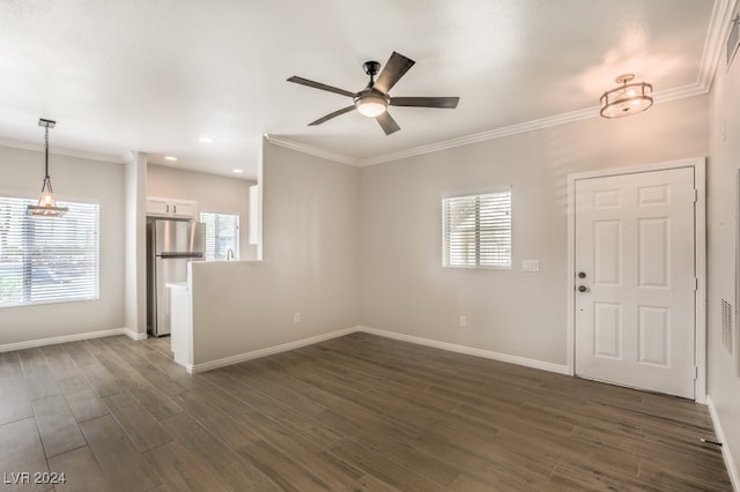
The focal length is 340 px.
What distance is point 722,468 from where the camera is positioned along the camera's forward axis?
2156mm

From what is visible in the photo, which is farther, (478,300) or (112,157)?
(112,157)

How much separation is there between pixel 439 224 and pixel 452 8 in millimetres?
2996

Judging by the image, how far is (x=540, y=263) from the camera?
3920 mm

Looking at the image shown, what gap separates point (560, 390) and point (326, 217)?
373 centimetres

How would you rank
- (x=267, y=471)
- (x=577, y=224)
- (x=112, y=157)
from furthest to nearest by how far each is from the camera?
1. (x=112, y=157)
2. (x=577, y=224)
3. (x=267, y=471)

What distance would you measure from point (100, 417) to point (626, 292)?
493 centimetres

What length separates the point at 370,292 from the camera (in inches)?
222

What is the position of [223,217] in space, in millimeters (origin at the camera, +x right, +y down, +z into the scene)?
(-3025, -586, 7020)

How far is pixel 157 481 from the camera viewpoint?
204cm

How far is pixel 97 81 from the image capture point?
115 inches

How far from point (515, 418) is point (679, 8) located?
10.0 feet

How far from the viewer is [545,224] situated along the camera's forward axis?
389 cm

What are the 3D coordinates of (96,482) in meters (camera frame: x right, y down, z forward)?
(-1.64, 1.42, 2.04)

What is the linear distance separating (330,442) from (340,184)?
12.9 feet

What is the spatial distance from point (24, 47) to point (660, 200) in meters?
5.38

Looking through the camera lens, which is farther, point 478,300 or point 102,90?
point 478,300

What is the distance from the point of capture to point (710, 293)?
291cm

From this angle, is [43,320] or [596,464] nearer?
[596,464]

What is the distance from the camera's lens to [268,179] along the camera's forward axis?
4516 millimetres

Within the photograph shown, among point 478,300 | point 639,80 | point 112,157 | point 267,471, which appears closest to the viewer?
point 267,471

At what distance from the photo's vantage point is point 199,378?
367 centimetres

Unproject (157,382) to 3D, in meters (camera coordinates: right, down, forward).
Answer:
(-2.20, 1.42, 3.52)
